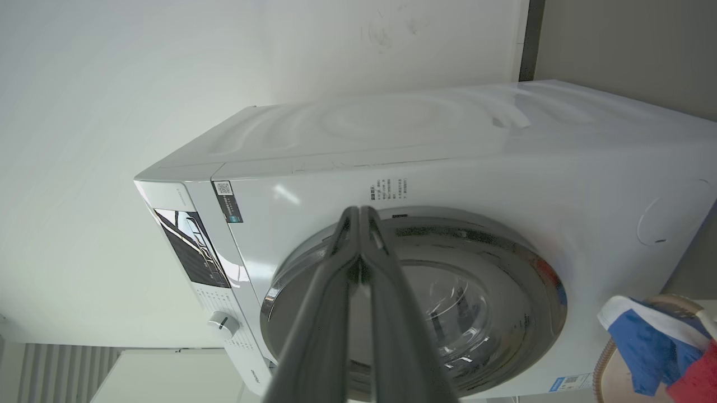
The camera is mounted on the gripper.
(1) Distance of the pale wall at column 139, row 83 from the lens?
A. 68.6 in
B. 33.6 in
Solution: B
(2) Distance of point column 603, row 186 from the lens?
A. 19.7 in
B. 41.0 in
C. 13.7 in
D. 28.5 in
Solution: C
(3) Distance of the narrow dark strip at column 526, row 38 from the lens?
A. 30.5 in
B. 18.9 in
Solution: A
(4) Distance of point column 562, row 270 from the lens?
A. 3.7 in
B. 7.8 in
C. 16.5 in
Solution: C
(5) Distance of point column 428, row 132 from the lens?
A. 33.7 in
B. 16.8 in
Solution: B
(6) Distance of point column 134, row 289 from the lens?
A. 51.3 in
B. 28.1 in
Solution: A
